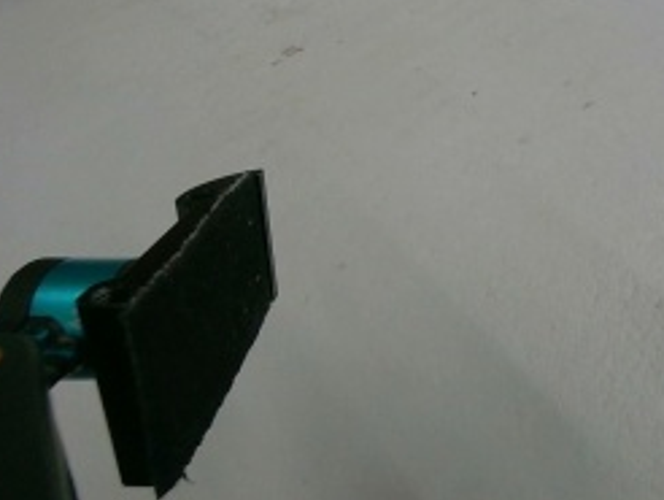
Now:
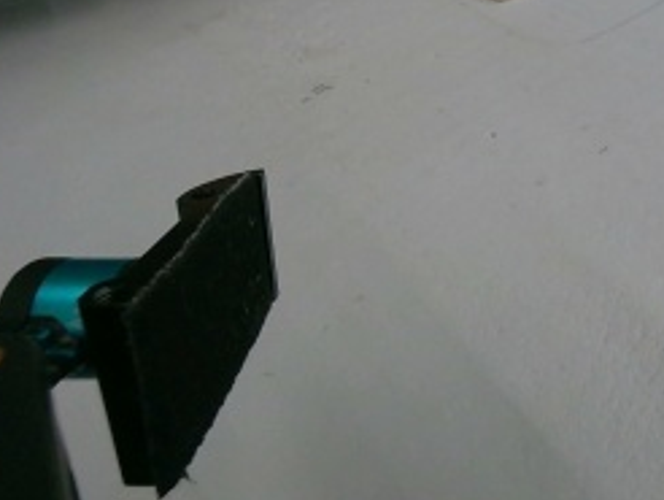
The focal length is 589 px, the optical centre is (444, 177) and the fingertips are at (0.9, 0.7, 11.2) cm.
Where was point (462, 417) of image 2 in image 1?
[454, 383]
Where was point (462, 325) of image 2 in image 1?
[449, 289]
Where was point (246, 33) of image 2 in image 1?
out of view
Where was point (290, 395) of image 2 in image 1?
[276, 372]
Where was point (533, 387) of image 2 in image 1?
[524, 349]
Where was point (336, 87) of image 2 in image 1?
[307, 49]
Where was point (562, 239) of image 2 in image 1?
[548, 197]
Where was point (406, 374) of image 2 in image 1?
[393, 342]
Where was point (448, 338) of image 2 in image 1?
[435, 304]
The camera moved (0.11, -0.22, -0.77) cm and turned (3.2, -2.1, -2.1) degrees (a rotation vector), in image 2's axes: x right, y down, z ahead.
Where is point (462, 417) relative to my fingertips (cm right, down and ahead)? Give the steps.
Match in image 1: (454, 383)
Lens distortion: small
Corrected for the turn = (454, 383) rotated by (-3.2, 2.1, 2.1) degrees = (468, 422)
Disparity in x = 468 - 462 = 6 px, too small to triangulate
Depth ≈ 15.7 cm
Right of the camera = (x - centre x) · depth / focal length = (462 - 444) · 15.7 / 589 = 0.5 cm
Down from the camera = (y - centre y) · depth / focal length = (417 - 177) · 15.7 / 589 = 6.4 cm
From the fingertips = (right, down, depth) - fingertips = (0.5, 6.4, 15.7) - (0.9, 0.7, 11.2) = (-0.4, 5.7, 4.5) cm
Would the fingertips close on that exact spot? no
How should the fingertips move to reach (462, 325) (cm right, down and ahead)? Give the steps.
Match in image 1: (449, 289)
Lens distortion: small
Corrected for the turn = (449, 289) rotated by (-3.2, 2.1, 2.1) degrees = (466, 324)
Disparity in x = 466 - 462 = 4 px, too small to triangulate
Depth ≈ 17.7 cm
Right of the camera = (x - centre x) · depth / focal length = (462 - 444) · 17.7 / 589 = 0.5 cm
Down from the camera = (y - centre y) · depth / focal length = (325 - 177) · 17.7 / 589 = 4.4 cm
From the fingertips = (right, down, depth) - fingertips = (0.5, 4.4, 17.7) - (0.9, 0.7, 11.2) = (-0.4, 3.7, 6.5) cm
Would the fingertips close on that exact spot? no
